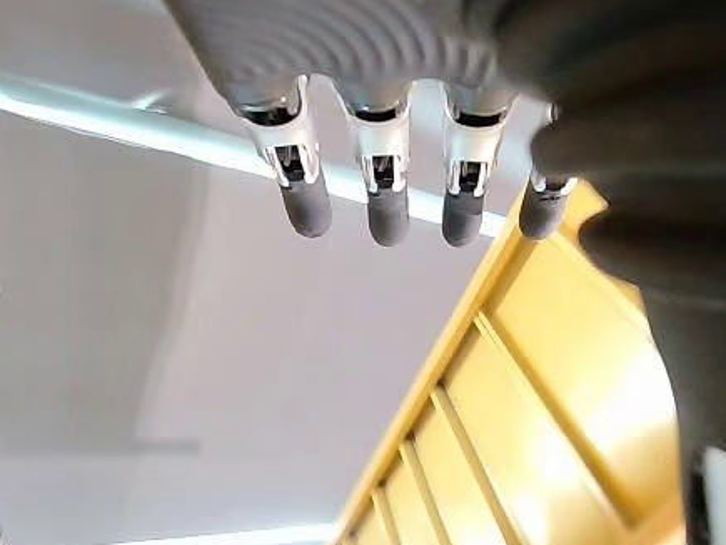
pixel (x=466, y=185) vs pixel (x=389, y=99) closest = pixel (x=389, y=99)
pixel (x=569, y=92) vs pixel (x=251, y=105) closest = pixel (x=569, y=92)
pixel (x=369, y=94) vs pixel (x=204, y=252) closest = pixel (x=369, y=94)
pixel (x=381, y=229) camera distance = 7.7 in
point-to-point distance pixel (x=389, y=99)–pixel (x=466, y=185) = 2.3 in
pixel (x=569, y=92) to pixel (x=381, y=229) dist = 5.4 in
